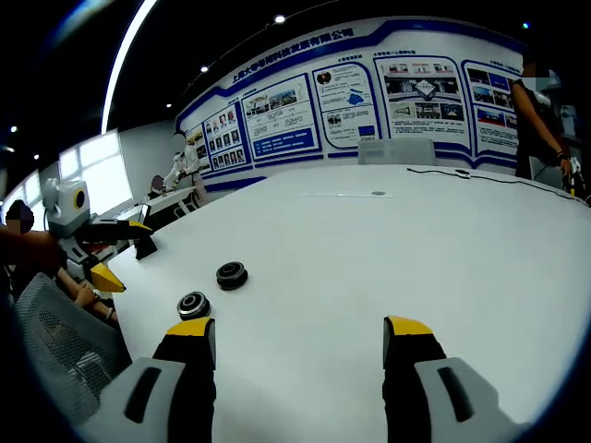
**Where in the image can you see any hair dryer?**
I can't find the hair dryer in this picture.

